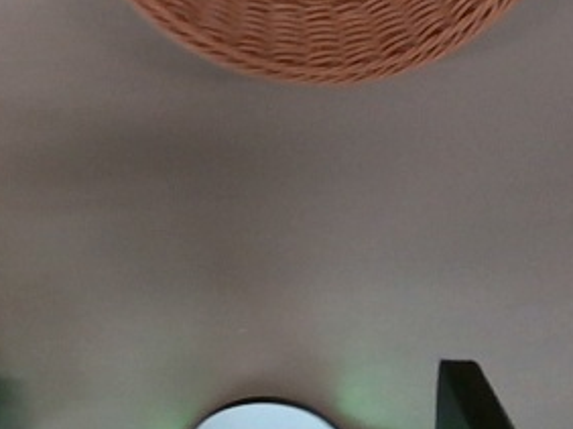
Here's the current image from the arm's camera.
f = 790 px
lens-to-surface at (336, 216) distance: 61.0 cm
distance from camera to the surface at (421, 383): 70.6 cm
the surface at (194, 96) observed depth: 55.6 cm
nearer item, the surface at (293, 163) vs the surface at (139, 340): the surface at (293, 163)
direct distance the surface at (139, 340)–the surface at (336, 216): 21.1 cm
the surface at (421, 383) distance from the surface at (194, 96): 32.9 cm
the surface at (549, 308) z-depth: 65.4 cm
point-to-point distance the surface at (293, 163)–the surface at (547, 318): 25.2 cm
